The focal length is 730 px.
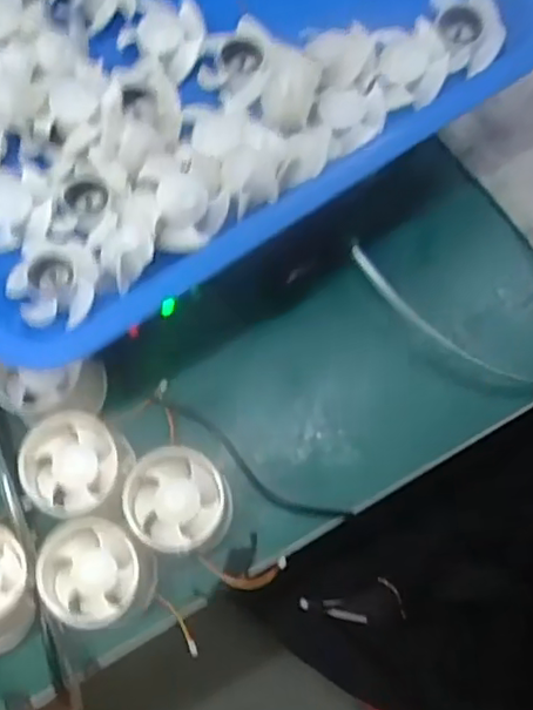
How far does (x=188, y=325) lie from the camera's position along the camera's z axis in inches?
17.38

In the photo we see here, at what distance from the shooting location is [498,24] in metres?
0.398

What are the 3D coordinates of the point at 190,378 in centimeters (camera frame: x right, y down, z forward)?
(-4.6, 1.5, 43.6)

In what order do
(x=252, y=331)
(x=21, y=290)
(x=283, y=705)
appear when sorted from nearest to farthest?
(x=21, y=290), (x=252, y=331), (x=283, y=705)

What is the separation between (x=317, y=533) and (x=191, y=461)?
0.278ft

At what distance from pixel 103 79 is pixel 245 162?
0.086 m

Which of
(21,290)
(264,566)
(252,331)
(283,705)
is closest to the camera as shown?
(21,290)

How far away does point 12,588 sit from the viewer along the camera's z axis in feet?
1.171

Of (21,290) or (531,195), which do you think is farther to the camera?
(531,195)

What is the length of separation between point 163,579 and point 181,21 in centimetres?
29.9

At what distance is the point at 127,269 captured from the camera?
1.150 ft

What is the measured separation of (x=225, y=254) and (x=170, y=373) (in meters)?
0.106

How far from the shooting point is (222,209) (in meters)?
0.362

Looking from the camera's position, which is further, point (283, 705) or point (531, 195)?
point (283, 705)

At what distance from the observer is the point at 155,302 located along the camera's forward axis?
0.347m

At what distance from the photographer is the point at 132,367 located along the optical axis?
0.434 meters

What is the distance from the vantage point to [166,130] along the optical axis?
1.257ft

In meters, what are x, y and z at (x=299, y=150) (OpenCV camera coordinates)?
(0.016, -0.098, 0.370)

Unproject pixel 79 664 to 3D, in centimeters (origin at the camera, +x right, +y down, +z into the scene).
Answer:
(-10.4, 17.1, 38.3)

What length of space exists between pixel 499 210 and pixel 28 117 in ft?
0.913

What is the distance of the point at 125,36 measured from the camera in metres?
0.404

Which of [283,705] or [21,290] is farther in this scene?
[283,705]

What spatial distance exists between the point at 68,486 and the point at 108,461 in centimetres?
2.5
